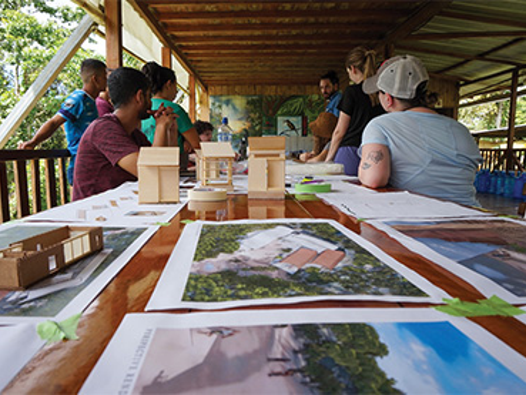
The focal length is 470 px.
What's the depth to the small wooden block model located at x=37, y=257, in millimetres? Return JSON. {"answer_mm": 700}
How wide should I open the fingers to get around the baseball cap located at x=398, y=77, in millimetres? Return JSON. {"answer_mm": 160}
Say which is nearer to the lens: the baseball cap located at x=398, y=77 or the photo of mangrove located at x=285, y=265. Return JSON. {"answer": "photo of mangrove"}
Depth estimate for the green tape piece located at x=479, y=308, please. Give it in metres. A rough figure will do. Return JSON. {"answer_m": 0.62}
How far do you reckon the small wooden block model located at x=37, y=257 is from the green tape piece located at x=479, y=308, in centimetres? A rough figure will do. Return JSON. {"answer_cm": 62}
